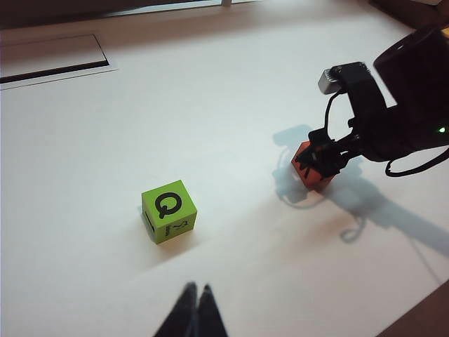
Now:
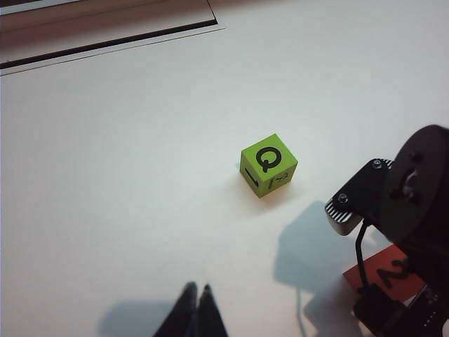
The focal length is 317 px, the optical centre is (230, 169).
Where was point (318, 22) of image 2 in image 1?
[209, 66]
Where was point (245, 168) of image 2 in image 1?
[145, 212]
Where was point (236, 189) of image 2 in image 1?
[134, 237]
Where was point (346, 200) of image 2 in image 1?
moved
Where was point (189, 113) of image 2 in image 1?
[79, 158]
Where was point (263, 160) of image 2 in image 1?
[162, 205]
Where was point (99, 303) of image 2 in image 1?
out of view
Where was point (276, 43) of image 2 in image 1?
[171, 86]
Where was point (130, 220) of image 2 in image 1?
[7, 288]
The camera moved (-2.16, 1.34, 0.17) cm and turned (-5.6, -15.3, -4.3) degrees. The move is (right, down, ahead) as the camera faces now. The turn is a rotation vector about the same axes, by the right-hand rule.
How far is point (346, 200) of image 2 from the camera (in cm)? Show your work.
Same point in image 1: it moved, so can't triangulate
Depth by eye ~ 25.2 cm
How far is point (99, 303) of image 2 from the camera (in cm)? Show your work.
Same point in image 1: out of view, so can't triangulate
Depth by eye ~ 36.0 cm
